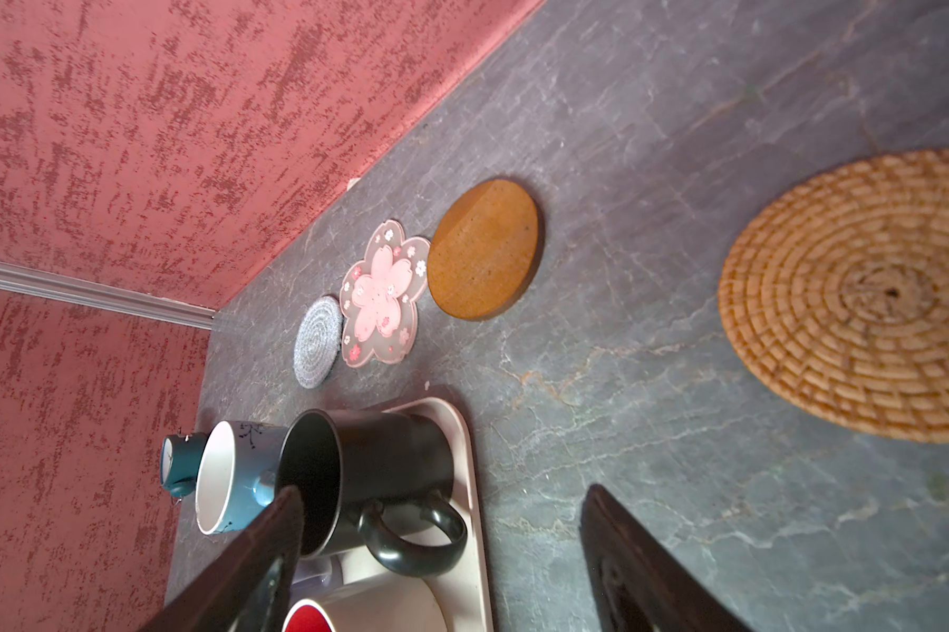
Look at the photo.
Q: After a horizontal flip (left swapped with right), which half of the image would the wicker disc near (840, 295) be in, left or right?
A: Left.
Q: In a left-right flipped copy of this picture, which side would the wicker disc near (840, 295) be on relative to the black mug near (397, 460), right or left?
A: Left.
